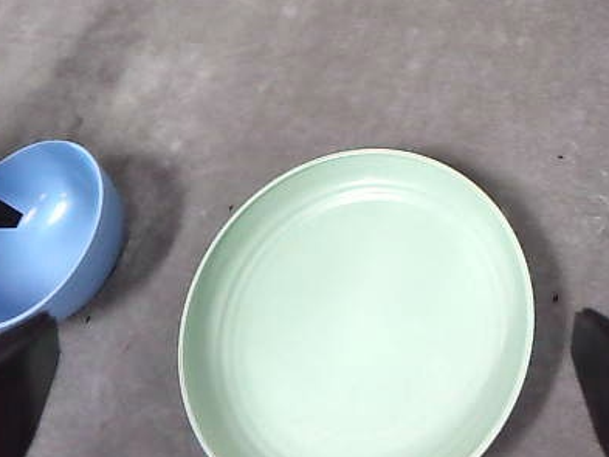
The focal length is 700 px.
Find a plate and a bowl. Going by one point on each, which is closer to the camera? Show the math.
Plate: pixel (357, 330), depth ≈ 38.4 cm
Bowl: pixel (31, 234), depth ≈ 50.7 cm
Compare the depths: 38.4 < 50.7
Closer: plate
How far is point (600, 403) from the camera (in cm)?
11.1
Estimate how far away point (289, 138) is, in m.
0.475
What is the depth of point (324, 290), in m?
0.402
